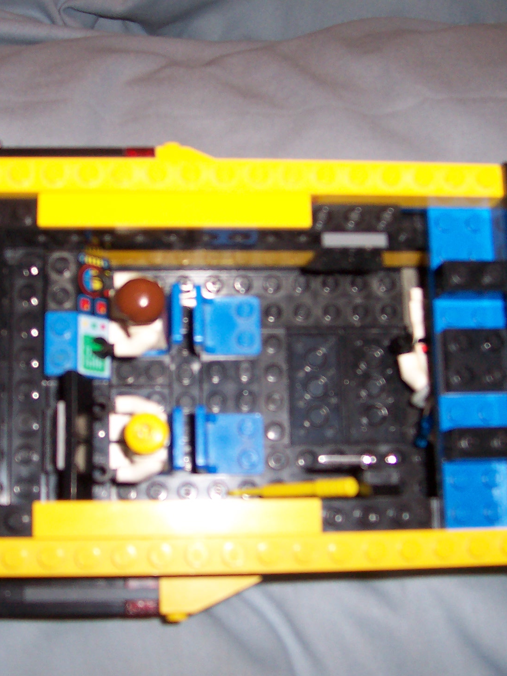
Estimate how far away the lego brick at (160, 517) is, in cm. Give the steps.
Opposite edges: (32, 519), (322, 517)
Real size: about 6.5 cm
Apparent size = sqrt((322 - 32)^2 + (519 - 517)^2) = 290 px
Focal length: about 1010 px
Distance = focal length * real size / apparent size = 1010 * 6.5 / 290 = 22.6 cm
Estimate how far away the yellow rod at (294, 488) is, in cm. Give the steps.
Opposite edges: (229, 491), (359, 491)
Real size: about 3.4 cm
Apparent size = 359 - 229 = 130 px
Distance = focal length * real size / apparent size = 1010 * 3.4 / 130 = 26.4 cm
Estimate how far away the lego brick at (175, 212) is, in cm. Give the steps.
Opposite edges: (37, 209), (312, 209)
Real size: about 6.6 cm
Apparent size = 312 - 37 = 275 px
Distance = focal length * real size / apparent size = 1010 * 6.6 / 275 = 24.2 cm
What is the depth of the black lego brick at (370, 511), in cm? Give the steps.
Opposite edges: (322, 514), (430, 512)
Real size: about 2.6 cm
Apparent size = sqrt((430 - 322)^2 + (514 - 512)^2) = 108 px
Distance = focal length * real size / apparent size = 1010 * 2.6 / 108 = 24.3 cm
